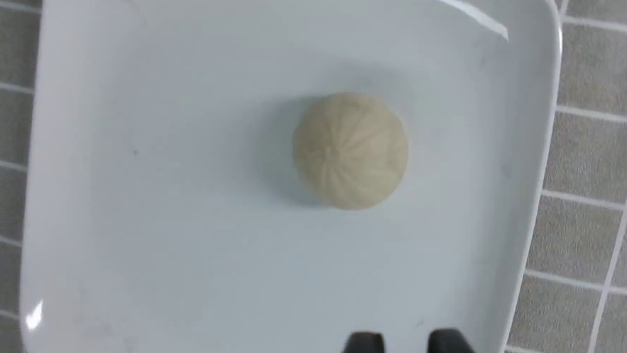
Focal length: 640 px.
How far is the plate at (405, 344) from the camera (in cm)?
32.1
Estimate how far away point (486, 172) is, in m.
0.303
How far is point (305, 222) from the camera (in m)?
0.321
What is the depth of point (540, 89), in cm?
28.1
